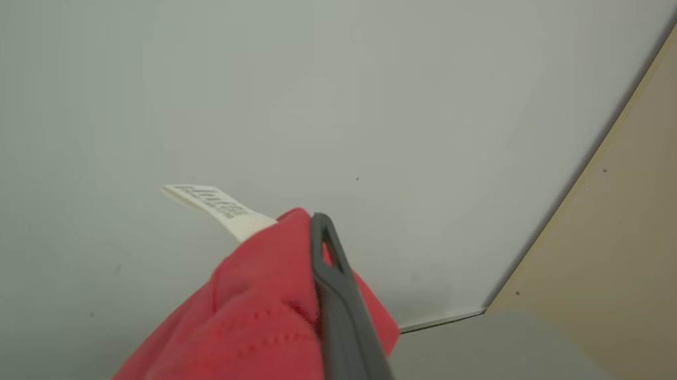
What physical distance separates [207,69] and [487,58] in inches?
15.50

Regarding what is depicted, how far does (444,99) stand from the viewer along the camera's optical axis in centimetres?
49.1

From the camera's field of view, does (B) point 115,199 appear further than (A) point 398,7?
No

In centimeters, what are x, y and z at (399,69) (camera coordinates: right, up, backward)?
(7.8, 15.7, -43.3)

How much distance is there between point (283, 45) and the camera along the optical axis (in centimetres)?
34.9

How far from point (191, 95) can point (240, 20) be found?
0.296ft

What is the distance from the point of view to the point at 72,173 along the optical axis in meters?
0.30

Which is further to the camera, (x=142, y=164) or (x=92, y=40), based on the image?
(x=142, y=164)

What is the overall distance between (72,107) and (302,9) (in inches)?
9.67

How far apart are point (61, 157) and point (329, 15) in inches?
12.34

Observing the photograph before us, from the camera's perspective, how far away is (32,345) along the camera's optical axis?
36.0 centimetres

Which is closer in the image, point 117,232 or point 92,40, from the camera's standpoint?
point 92,40

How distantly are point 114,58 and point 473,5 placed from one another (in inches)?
16.90

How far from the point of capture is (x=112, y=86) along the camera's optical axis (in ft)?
0.94

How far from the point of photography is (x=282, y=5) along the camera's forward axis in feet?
1.08

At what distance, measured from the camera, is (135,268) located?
382mm

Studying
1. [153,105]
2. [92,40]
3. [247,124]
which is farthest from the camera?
[247,124]

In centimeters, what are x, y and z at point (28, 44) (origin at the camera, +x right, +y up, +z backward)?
(-26.1, 12.4, -24.5)

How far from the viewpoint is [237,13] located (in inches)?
12.35

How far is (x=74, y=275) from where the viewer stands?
0.35m

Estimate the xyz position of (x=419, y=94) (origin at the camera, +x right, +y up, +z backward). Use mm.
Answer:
(111, 134, -466)

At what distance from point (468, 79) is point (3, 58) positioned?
536mm

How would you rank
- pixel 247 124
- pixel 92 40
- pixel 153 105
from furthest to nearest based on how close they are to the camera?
pixel 247 124 → pixel 153 105 → pixel 92 40
